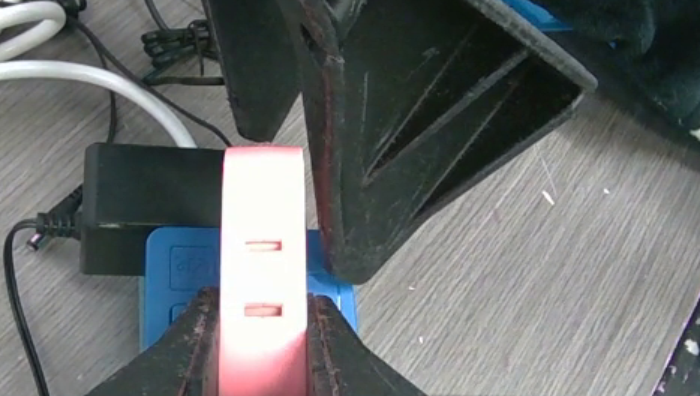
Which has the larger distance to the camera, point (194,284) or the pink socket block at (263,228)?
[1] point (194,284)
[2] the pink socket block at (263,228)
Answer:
1
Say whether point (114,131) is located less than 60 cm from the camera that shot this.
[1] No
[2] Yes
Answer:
2
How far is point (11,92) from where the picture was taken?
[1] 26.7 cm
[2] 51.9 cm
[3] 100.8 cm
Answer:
1
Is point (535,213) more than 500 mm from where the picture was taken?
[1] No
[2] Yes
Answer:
1
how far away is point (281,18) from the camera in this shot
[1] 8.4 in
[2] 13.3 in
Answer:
1
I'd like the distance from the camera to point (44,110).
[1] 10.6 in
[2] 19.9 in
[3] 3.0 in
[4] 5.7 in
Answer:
1
